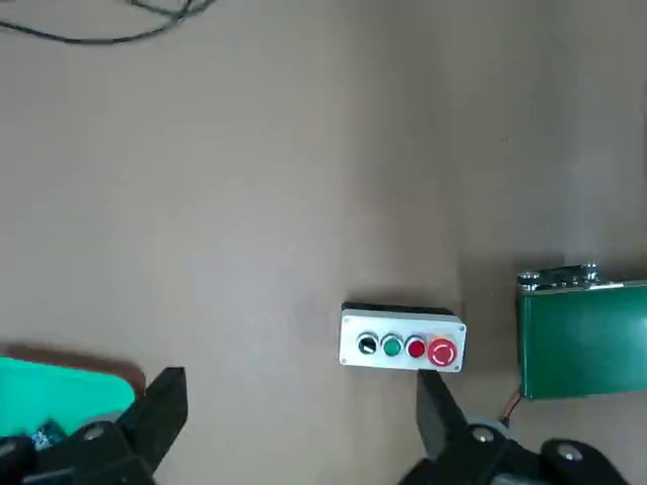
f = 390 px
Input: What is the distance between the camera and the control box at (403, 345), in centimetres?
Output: Roughly 53.4cm
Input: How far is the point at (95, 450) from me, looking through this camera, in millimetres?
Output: Roughly 91mm
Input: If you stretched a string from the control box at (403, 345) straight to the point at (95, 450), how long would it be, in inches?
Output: Roughly 18.9in
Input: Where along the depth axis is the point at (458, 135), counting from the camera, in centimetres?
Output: Roughly 56.5cm
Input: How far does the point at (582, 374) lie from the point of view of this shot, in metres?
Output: Roughly 0.542m
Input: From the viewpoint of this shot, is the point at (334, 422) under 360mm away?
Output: No
